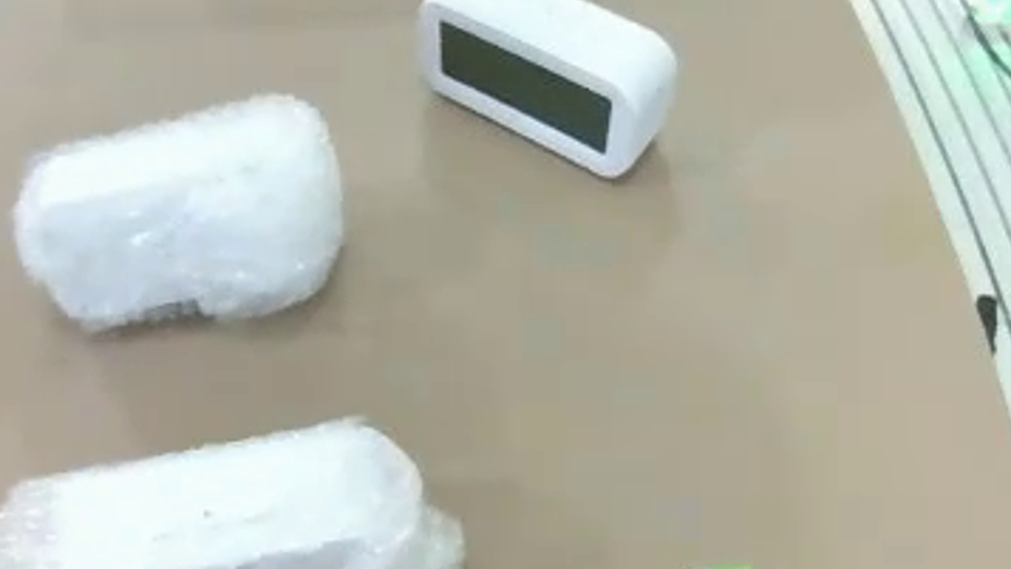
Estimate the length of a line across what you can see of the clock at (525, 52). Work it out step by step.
Real size ~ 14.0 cm
Edges: (426, 3), (662, 121)
Apparent size = sqrt((662 - 426)**2 + (121 - 3)**2) = 264 px
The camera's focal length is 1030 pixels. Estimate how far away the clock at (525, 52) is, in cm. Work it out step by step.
Distance = focal length * real size / apparent size = 1030 * 14.0 / 264 = 54.6 cm
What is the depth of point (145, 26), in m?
0.65
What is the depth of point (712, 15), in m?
0.61
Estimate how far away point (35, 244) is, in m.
0.46
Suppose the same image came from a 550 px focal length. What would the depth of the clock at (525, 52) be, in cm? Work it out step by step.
Distance = focal length * real size / apparent size = 550 * 14.0 / 264 = 29.2 cm
